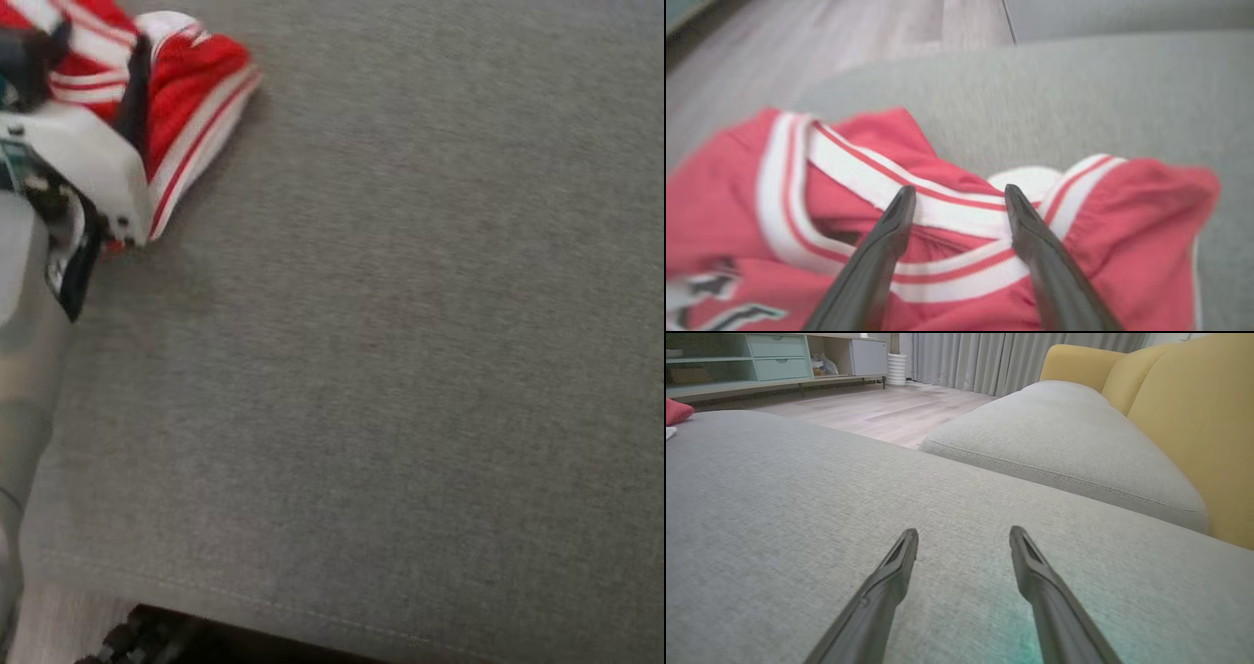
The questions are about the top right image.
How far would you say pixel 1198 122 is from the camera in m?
0.139

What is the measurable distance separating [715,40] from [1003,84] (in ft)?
7.271

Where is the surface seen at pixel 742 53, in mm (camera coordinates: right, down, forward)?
(-1236, -694, 1209)

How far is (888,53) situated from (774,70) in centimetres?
58.3

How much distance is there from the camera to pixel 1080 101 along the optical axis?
0.164m

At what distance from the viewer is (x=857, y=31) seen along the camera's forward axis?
3.846 ft

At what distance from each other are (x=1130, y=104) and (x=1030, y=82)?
74 mm

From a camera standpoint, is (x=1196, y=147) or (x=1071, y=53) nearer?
(x=1196, y=147)

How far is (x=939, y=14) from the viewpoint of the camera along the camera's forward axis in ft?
3.843

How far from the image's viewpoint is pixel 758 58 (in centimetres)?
114.6

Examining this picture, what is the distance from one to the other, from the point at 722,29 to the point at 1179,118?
2489mm

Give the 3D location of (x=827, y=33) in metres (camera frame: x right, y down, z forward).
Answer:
(-0.732, -0.781, 1.206)

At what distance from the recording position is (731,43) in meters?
1.314

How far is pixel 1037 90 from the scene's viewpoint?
17.8 centimetres

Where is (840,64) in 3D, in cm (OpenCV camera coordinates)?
(-54.2, -50.6, 100.7)

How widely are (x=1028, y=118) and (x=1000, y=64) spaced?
82mm

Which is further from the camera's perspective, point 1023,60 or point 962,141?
point 1023,60

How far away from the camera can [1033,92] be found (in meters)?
0.178

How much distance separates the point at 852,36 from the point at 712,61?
884 mm

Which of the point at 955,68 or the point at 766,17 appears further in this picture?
the point at 766,17

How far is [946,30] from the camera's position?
1077 mm

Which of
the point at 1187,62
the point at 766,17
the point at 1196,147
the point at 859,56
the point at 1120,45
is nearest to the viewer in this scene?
the point at 1196,147

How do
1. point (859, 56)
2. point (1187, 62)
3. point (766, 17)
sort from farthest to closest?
point (766, 17), point (859, 56), point (1187, 62)
